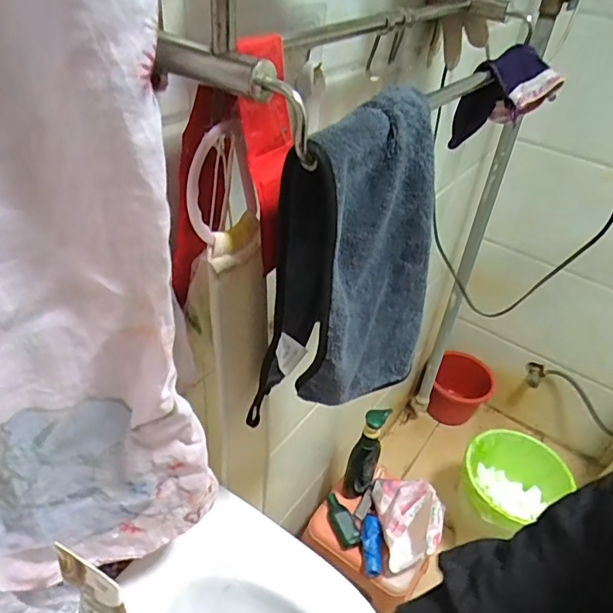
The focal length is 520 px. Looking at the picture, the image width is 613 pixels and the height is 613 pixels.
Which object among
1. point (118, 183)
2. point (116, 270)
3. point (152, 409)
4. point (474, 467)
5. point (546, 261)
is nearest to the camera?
point (118, 183)

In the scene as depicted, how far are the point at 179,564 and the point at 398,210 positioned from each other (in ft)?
1.40

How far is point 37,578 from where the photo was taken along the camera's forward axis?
0.43 m

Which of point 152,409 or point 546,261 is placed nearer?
point 152,409

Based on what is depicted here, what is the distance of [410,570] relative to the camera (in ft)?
3.38

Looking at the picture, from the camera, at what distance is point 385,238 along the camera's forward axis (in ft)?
1.41

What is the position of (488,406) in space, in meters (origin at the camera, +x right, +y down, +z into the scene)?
(0.590, 0.326, 1.681)

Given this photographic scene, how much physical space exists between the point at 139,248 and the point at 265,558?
0.42 meters

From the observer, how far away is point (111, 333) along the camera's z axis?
320mm

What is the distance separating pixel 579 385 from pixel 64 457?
154.1cm

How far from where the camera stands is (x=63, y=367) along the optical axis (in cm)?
33.2

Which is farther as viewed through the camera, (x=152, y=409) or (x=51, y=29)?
(x=152, y=409)

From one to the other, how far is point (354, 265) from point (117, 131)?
222 mm

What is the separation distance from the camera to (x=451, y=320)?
1340 mm

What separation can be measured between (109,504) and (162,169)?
295 millimetres

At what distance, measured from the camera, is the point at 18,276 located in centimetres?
30.2

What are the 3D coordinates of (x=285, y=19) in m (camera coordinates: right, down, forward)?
(-0.020, -0.271, 0.489)

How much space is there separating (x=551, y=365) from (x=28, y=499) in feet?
4.89

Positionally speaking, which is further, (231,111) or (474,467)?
(474,467)

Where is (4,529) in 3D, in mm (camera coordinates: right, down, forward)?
(-230, 170, 393)

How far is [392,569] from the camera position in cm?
102.4

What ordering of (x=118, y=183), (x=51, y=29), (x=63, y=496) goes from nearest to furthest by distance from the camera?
1. (x=51, y=29)
2. (x=118, y=183)
3. (x=63, y=496)

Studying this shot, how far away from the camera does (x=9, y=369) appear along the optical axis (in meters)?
0.32
